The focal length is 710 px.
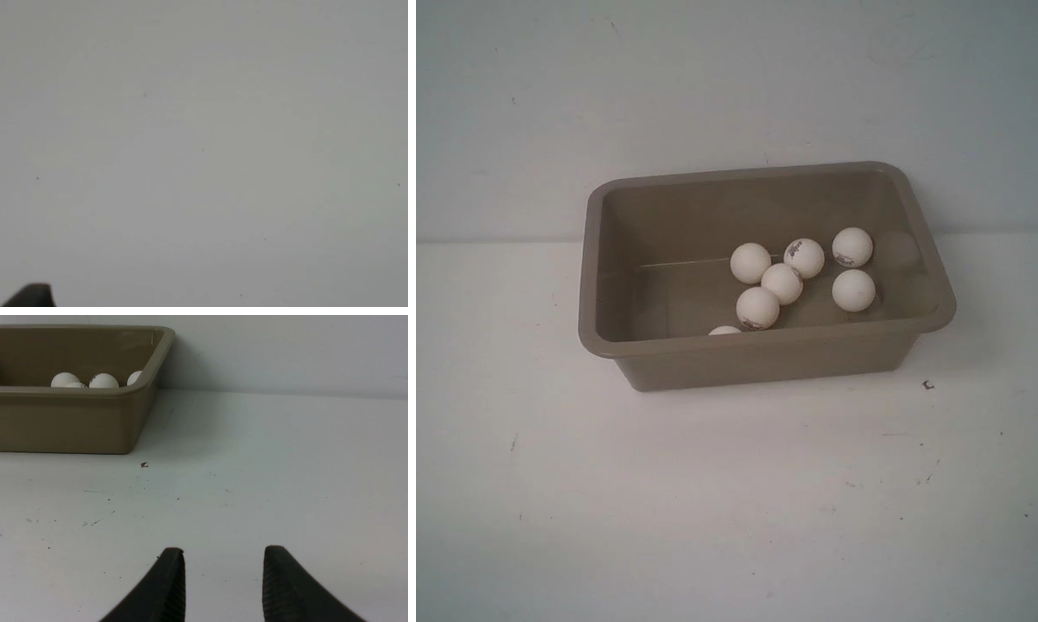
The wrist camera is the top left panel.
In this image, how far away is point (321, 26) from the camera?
1.378 feet

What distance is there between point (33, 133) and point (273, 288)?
0.161m

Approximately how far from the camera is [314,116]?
35.8 centimetres

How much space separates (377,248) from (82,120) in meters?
0.170

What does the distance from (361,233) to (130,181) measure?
11.0cm

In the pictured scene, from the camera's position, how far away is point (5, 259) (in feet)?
1.011

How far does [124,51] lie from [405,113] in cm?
16.7

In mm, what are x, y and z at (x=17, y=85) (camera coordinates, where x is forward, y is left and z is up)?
(407, 105, 38)

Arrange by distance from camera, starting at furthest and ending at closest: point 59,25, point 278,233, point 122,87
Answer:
point 59,25 → point 122,87 → point 278,233

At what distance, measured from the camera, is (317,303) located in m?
0.274

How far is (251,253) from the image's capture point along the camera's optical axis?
0.296 meters

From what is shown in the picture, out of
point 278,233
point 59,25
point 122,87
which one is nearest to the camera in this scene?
point 278,233

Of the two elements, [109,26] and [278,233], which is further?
[109,26]

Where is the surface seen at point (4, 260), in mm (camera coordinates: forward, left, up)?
(308, 85, -46)

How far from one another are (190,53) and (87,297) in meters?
0.174

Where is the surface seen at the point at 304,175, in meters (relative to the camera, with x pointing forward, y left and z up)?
(0.327, -0.046, -0.010)

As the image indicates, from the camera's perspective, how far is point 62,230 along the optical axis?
31.8 centimetres

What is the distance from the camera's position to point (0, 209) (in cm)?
33.2

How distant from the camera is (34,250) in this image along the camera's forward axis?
1.019 ft

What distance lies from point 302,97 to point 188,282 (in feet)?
0.426

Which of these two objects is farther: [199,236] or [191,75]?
[191,75]

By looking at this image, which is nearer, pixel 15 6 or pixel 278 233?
pixel 278 233

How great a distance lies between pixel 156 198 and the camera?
1.071ft
